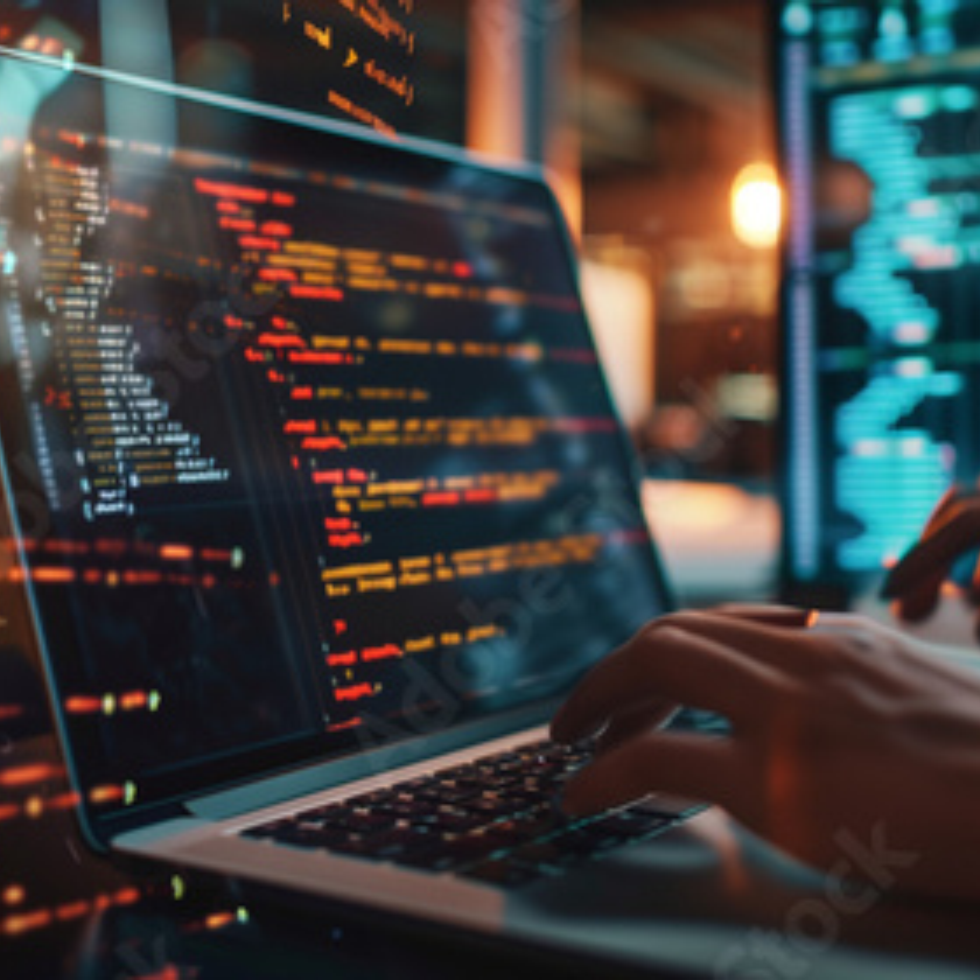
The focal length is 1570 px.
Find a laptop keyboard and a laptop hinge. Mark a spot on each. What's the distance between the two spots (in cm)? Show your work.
Laptop keyboard: pixel (477, 820), depth ≈ 53.1 cm
Laptop hinge: pixel (362, 764), depth ≈ 60.9 cm
Difference in the image plane ≈ 5.1 cm
Depth difference = 60.9 − 53.1 = 7.8 cm
Straight-line distance = √(difference in the image plane² + depth difference²) = √(5.1² + 7.8²) = 9.3 cm
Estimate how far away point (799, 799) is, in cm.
48.5
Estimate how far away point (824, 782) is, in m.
0.48
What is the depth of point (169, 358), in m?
0.60
